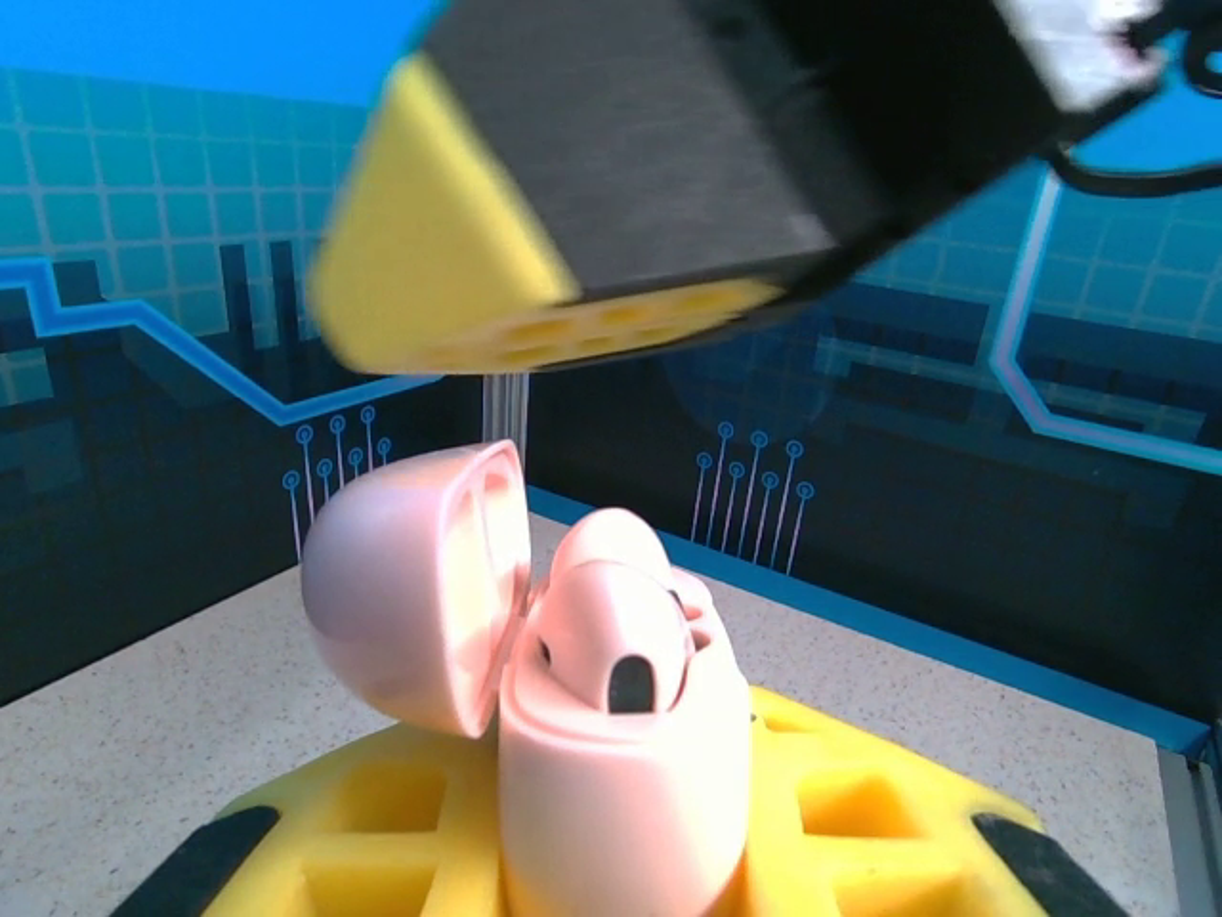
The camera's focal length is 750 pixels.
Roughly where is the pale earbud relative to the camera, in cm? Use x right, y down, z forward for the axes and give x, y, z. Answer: (0.1, 1.5, 5.5)
